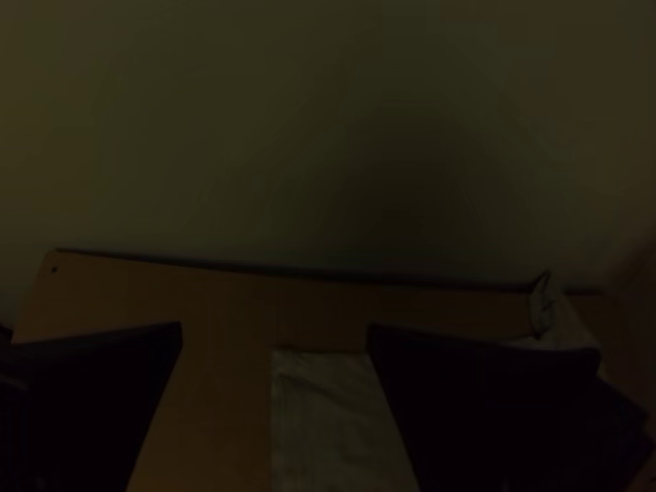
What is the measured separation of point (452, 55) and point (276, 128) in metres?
0.169

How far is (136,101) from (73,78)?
0.214ft

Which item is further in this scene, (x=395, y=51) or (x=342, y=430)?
(x=342, y=430)

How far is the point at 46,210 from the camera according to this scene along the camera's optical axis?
0.253 metres

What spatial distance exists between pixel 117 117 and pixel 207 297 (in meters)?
0.200

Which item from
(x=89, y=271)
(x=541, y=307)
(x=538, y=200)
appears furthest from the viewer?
(x=541, y=307)

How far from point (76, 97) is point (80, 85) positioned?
0.014m

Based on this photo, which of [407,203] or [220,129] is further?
[407,203]

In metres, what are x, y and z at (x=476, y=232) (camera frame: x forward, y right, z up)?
(0.393, 0.203, 0.018)

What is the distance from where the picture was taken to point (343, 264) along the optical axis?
15.52 inches

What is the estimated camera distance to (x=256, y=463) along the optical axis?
0.215 meters

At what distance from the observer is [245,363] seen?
0.898 ft

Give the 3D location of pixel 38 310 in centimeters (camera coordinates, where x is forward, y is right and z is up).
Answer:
(22.5, -30.4, -7.0)

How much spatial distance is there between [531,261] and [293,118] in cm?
47.0

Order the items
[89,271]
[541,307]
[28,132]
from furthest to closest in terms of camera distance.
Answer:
[541,307] → [89,271] → [28,132]

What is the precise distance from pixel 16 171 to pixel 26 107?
0.087m

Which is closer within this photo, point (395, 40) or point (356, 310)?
point (395, 40)

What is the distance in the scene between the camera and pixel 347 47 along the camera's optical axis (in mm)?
207

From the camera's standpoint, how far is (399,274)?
0.427 metres

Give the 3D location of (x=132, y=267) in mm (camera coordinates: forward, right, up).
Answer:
(298, -213, -24)

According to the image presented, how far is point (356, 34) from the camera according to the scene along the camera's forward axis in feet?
0.654

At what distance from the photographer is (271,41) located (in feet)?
0.639

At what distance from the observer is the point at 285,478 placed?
0.696 feet
